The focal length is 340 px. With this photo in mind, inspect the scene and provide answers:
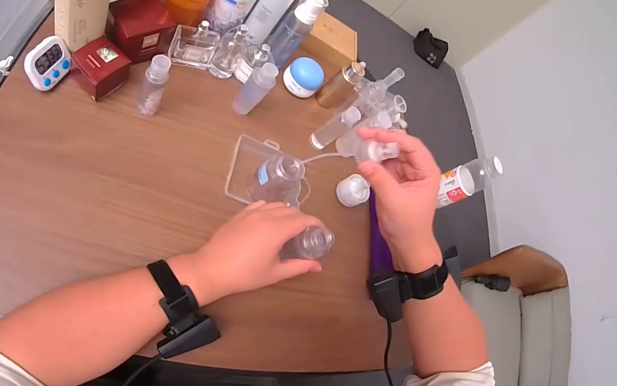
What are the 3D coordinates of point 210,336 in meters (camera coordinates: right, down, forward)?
(-0.102, 0.160, 0.334)

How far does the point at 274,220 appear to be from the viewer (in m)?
0.353

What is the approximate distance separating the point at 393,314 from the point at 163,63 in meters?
0.408

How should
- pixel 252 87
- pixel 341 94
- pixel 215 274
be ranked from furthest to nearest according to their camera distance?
pixel 341 94 > pixel 252 87 > pixel 215 274

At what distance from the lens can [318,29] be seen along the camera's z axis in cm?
63.4

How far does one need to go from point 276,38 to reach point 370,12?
6.881 feet

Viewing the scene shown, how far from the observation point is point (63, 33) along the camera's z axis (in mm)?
312

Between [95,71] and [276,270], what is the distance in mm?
327

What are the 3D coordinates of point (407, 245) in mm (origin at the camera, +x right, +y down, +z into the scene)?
(112, 60, 366)

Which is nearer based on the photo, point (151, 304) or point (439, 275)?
point (151, 304)

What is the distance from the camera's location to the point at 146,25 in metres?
0.432

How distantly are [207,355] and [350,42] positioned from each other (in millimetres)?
653

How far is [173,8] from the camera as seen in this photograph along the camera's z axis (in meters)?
0.418

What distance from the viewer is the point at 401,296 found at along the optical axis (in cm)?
38.8

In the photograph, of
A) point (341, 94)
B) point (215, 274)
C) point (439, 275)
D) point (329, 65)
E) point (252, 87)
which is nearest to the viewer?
point (215, 274)

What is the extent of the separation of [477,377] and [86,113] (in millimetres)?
613

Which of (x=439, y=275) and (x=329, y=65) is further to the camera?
(x=329, y=65)

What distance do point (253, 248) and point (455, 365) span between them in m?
0.311

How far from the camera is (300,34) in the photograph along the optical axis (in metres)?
0.508

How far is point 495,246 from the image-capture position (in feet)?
7.198

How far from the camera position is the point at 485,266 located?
1.118 m

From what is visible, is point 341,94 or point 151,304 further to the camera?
point 341,94

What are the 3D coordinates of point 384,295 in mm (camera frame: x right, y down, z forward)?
(92, 120, 376)
